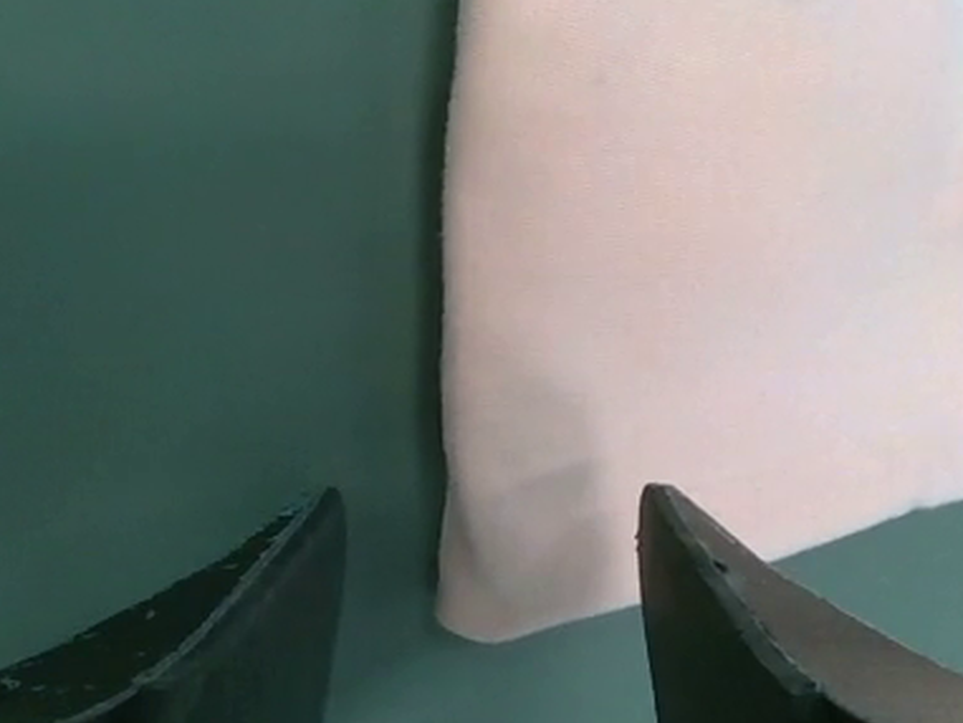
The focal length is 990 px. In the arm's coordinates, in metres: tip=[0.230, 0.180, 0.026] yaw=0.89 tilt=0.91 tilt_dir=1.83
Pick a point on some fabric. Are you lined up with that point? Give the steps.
Fabric: pixel (885, 140)
Where the gripper would land if lowered straight down: (470, 509)
Gap right in the image ≈ 0.089 m
Gap up in the image ≈ 0.059 m
Image right, in the arm's axes = (cos(yaw), sin(yaw)) = (cos(0.89), sin(0.89)) = (0.629, 0.777)
Image up, in the arm's axes = (-sin(yaw), cos(yaw)) = (-0.777, 0.629)
Move = gap right × image right + gap up × image up = 0.089 × (0.629, 0.777) + 0.059 × (-0.777, 0.629) = (0.010, 0.106) m
Target = tip + move = (0.230, 0.180) + (0.010, 0.106) = (0.240, 0.286) m
Length of the move = √(0.010² + 0.106²) = 0.106 m
Lined up (within 0.02 m)? 0.106 ≥ 0.02, so no
